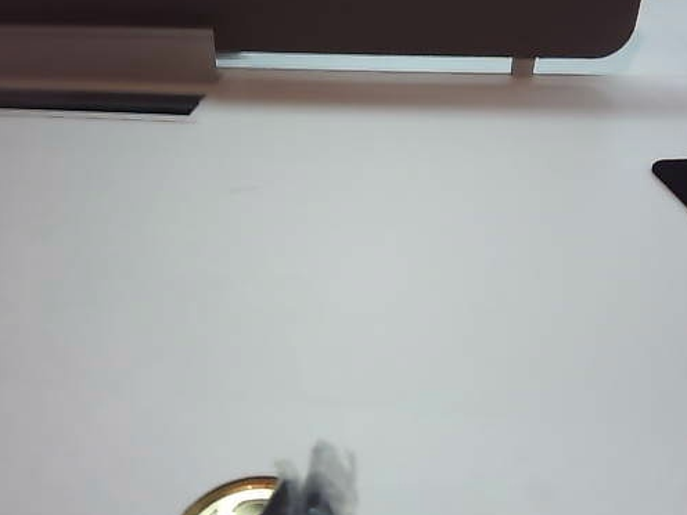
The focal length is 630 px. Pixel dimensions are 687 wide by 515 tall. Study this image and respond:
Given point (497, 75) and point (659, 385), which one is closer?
point (659, 385)

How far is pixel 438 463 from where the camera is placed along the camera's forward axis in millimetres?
268

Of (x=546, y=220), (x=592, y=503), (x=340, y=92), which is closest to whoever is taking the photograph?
(x=592, y=503)

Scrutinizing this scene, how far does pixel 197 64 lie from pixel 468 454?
0.52 m

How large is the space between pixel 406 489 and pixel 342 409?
5.1 cm

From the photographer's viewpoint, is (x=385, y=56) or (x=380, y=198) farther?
(x=385, y=56)

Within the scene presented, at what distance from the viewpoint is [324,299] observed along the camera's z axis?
0.36 meters

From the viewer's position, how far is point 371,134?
1.823 ft

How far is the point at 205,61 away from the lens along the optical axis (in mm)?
657

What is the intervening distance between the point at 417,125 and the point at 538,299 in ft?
0.86

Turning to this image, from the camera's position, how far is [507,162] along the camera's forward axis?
503 millimetres

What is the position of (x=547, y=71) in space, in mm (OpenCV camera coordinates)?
(226, -206, 688)

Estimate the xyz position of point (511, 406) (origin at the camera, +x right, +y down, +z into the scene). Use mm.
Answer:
(79, 69, 294)

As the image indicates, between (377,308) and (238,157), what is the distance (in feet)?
0.74

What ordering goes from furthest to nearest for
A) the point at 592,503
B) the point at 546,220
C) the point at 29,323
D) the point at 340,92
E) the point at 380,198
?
1. the point at 340,92
2. the point at 380,198
3. the point at 546,220
4. the point at 29,323
5. the point at 592,503

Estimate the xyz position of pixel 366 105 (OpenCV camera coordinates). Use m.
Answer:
(0.022, -0.149, 0.613)

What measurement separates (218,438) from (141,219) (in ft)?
0.69

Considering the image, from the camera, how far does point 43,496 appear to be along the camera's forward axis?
10.24 inches

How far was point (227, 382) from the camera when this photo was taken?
1.016 feet

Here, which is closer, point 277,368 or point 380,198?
point 277,368

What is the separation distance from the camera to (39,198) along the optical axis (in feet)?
1.54

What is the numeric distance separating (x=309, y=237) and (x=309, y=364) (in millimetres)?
120

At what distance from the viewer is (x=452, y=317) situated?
0.35 m
